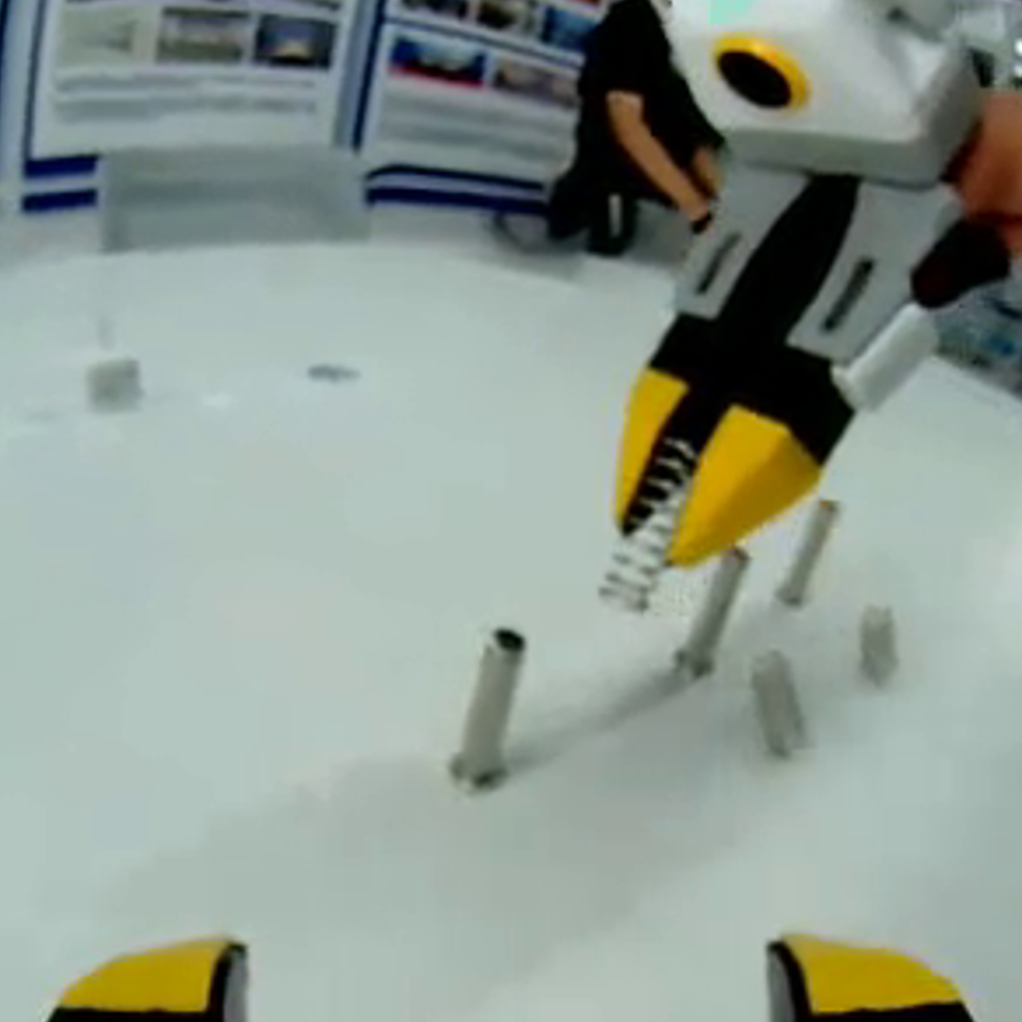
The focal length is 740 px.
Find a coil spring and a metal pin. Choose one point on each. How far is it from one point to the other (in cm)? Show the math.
Coil spring: at (642, 558), depth: about 22.1 cm
Metal pin: at (477, 768), depth: about 23.5 cm
Gap in the image plane: about 8.3 cm
Depth gap = 23.5 - 22.1 = 1.4 cm
Total distance = sqrt(gap in the image plane^2 + depth gap^2) = sqrt(8.3^2 + 1.4^2) = 8.4 cm
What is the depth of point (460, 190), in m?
2.30
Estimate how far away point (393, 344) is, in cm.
62.0
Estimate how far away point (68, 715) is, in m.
0.23
